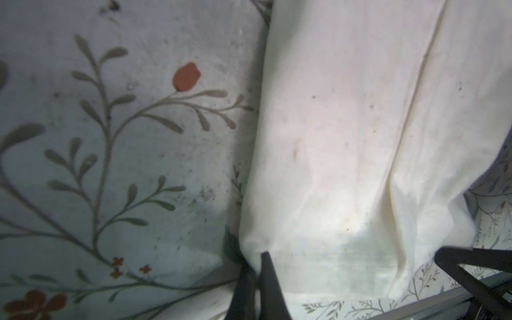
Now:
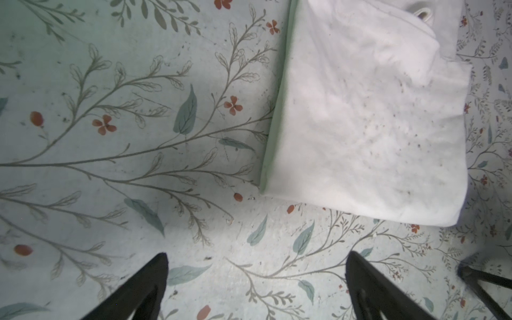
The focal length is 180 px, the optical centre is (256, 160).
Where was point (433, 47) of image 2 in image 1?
out of view
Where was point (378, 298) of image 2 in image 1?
on the gripper
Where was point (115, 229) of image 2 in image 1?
out of view
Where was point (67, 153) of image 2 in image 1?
out of view
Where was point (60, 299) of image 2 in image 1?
out of view
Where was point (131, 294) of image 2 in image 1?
on the gripper
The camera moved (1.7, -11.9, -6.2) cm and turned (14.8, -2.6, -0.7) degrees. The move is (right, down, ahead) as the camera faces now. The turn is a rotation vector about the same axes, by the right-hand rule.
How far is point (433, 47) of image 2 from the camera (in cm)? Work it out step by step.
In image 1: out of view, so can't triangulate
Depth ≈ 19.0 cm
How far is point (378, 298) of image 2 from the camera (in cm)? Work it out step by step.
In image 1: it moves with the camera, so can't triangulate
Depth ≈ 7.0 cm
